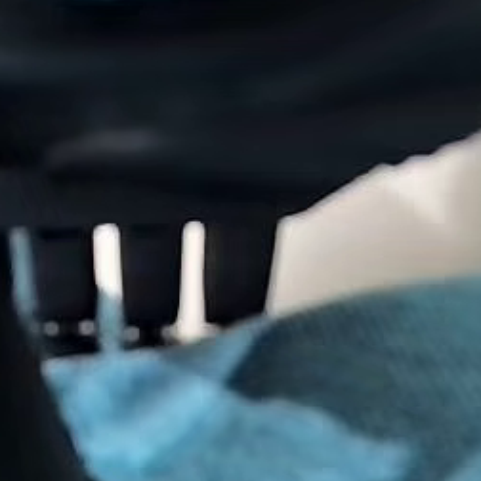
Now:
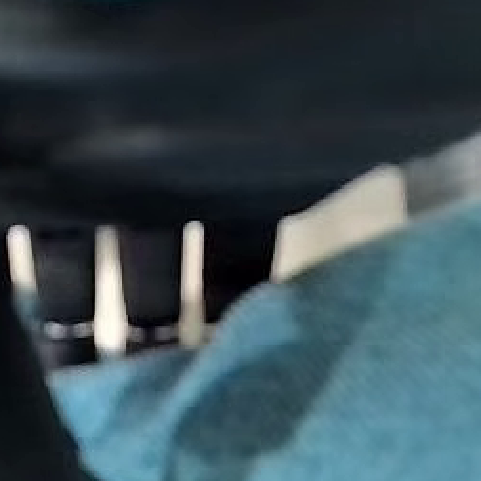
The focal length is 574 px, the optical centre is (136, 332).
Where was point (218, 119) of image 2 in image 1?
on the gripper
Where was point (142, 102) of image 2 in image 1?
on the gripper
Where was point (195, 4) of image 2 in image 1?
on the gripper
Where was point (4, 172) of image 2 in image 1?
on the gripper
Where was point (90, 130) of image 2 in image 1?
on the gripper
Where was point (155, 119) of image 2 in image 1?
on the gripper
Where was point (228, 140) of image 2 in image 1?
on the gripper
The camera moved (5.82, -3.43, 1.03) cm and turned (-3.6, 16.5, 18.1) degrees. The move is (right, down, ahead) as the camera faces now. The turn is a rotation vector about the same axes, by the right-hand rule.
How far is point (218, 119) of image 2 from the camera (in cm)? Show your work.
Same point in image 1: it moves with the camera, so can't triangulate
Estimated depth ≈ 6.4 cm
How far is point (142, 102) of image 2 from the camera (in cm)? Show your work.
Same point in image 1: it moves with the camera, so can't triangulate
Estimated depth ≈ 6.0 cm
